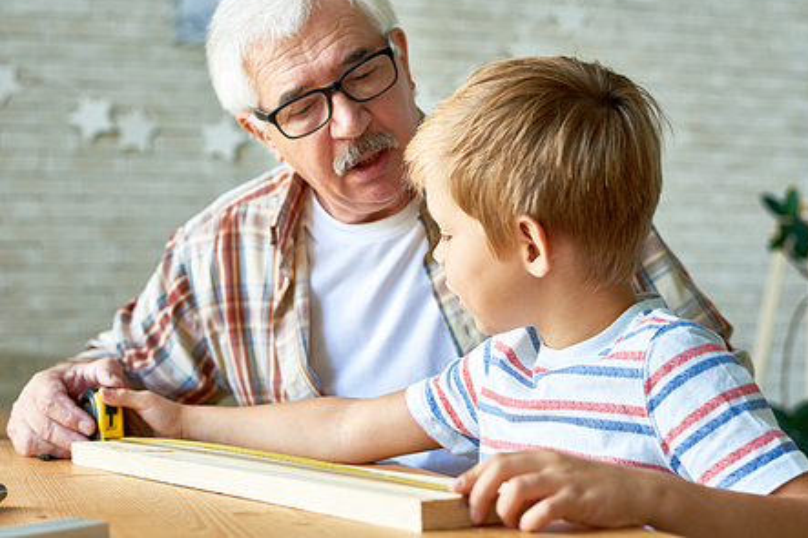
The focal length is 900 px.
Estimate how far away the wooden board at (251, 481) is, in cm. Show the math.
Edges: (72, 455), (469, 510)
Real span ≈ 36.5 cm
Span in pixels = √((469 - 72)² + (510 - 455)²) = 401 px
Distance from the camera = focal length × real span / span in pixels = 900 × 36.5 / 401 = 81.9 cm
